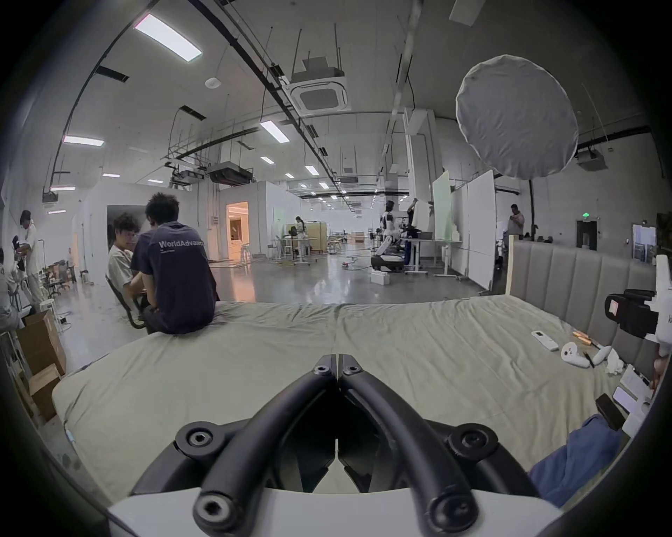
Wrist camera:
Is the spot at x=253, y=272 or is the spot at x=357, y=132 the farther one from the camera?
The spot at x=357, y=132.

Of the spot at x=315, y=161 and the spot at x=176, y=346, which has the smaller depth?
The spot at x=176, y=346.

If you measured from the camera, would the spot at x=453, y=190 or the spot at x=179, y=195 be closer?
The spot at x=453, y=190.

